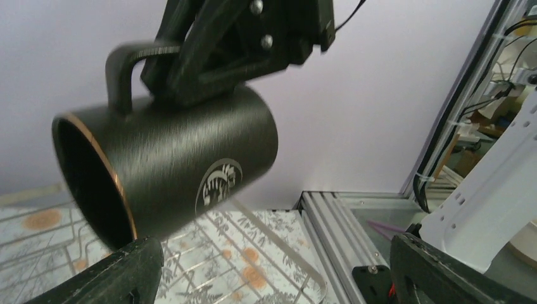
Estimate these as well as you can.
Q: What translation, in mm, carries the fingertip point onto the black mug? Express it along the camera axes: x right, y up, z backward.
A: [-54, 30, -31]
